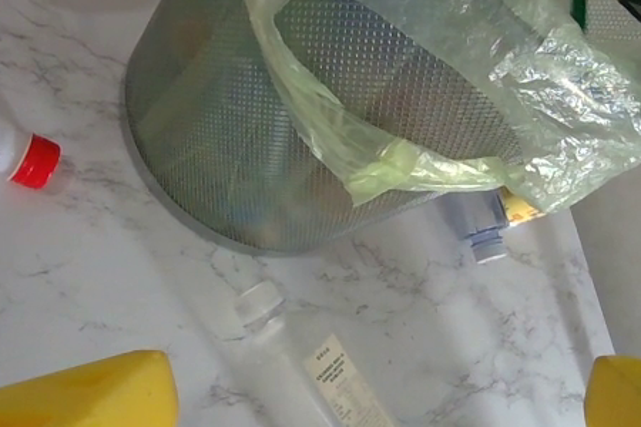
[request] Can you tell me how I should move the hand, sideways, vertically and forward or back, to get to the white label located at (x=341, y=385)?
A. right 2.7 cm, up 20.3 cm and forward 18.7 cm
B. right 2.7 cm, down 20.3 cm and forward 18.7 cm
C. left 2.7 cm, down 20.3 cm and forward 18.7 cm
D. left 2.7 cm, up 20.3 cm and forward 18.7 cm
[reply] C. left 2.7 cm, down 20.3 cm and forward 18.7 cm
